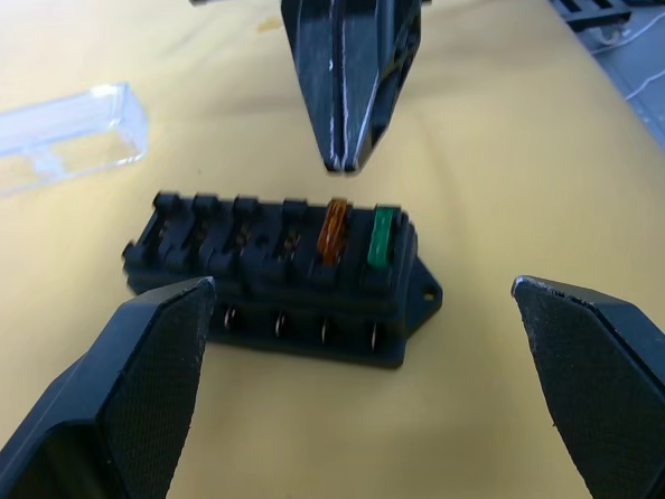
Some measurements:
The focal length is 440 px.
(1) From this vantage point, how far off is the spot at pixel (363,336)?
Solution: 138 millimetres
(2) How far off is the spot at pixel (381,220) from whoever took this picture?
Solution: 137 millimetres
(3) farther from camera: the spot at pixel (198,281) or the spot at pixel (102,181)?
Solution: the spot at pixel (102,181)
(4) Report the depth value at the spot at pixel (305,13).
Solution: 113 millimetres
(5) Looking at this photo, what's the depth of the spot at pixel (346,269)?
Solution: 135 millimetres
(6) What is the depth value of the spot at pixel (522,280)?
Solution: 99 millimetres
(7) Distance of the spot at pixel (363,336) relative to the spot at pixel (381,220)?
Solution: 37 millimetres
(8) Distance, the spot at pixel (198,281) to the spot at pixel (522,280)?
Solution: 72 millimetres
